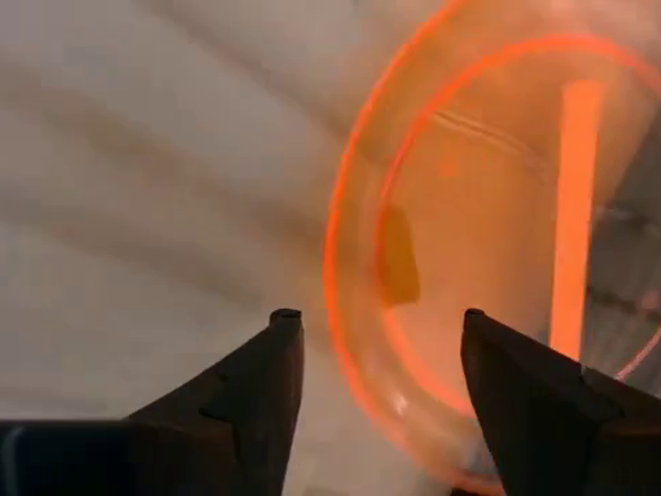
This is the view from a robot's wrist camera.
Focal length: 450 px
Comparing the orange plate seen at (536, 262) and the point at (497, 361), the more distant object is the orange plate seen at (536, 262).
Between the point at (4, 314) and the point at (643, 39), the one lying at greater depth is the point at (643, 39).
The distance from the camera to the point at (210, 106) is 10.4 centimeters.
